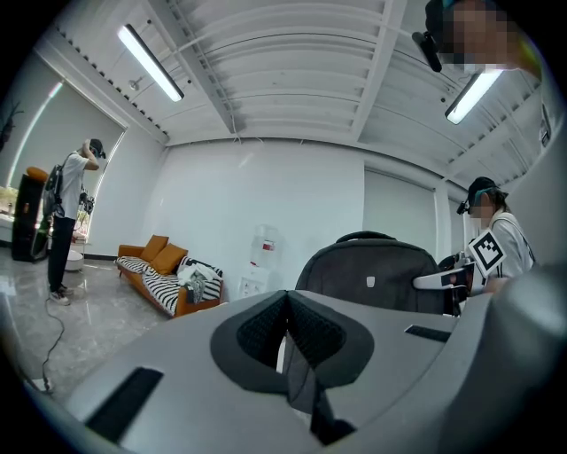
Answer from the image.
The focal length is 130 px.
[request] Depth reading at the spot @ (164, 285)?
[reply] 1.10 metres.
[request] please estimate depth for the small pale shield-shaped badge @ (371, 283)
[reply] 0.24 metres.
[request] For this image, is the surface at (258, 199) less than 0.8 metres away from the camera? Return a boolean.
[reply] False
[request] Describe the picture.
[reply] A wide-angle view past a gripper shows a bright white room with a dark backpack close by, a sofa against the back wall, and people wearing headgear.
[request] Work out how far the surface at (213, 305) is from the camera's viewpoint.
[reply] 1.28 metres.
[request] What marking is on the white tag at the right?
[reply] It has a black-and-white square pattern like a fiducial marker.
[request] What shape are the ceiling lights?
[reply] They are long, straight and narrow, like tubes or bars.
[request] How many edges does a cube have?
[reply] Twelve edges
